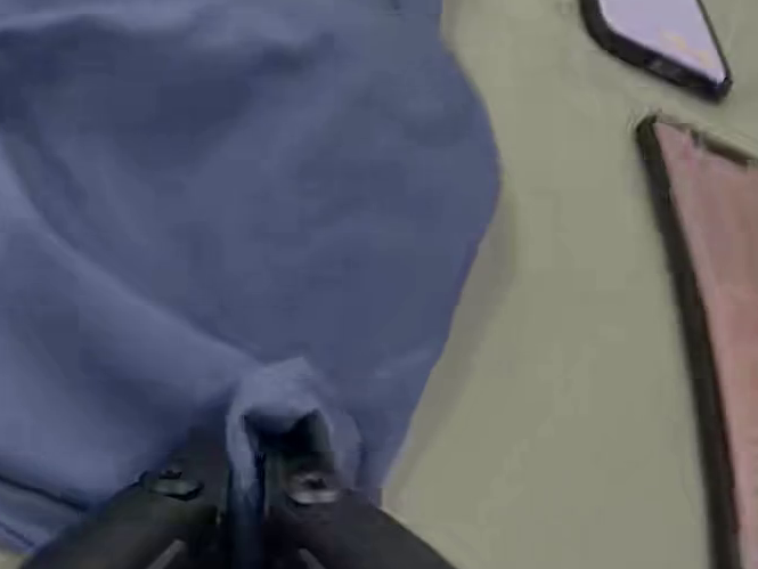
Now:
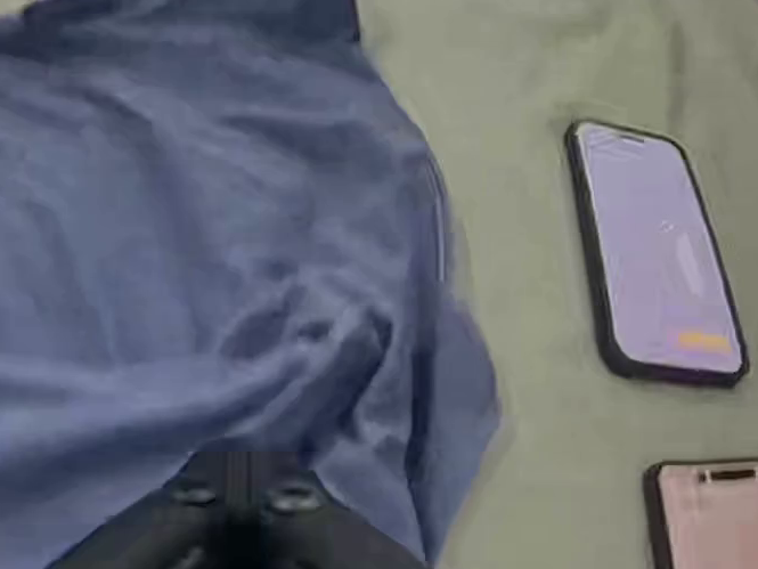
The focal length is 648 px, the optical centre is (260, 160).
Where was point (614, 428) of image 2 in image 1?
[607, 82]
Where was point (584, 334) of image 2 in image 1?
[571, 4]
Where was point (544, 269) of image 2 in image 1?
out of view
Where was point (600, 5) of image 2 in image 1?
out of view
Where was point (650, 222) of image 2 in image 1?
out of view
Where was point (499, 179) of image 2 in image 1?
out of view
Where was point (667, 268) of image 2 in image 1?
out of view
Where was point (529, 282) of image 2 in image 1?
out of view
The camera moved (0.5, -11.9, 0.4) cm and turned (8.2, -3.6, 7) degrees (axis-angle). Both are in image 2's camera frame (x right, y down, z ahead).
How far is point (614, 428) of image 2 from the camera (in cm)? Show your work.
In image 1: (607, 82)
Lens distortion: too large to triangulate
Depth ≈ 21.4 cm
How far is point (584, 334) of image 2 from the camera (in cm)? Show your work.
In image 1: (571, 4)
Lens distortion: too large to triangulate
Depth ≈ 24.6 cm
